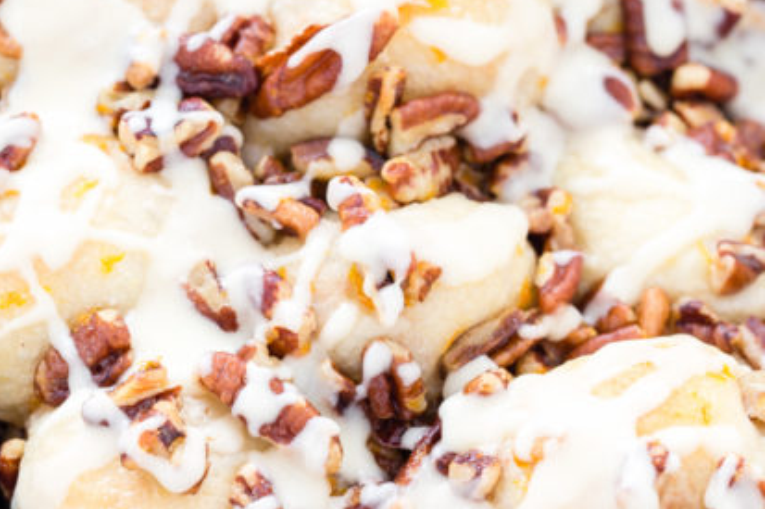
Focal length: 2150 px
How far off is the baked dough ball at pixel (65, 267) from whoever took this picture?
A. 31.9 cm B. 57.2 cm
A
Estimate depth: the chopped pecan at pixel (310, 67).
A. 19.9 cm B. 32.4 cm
B
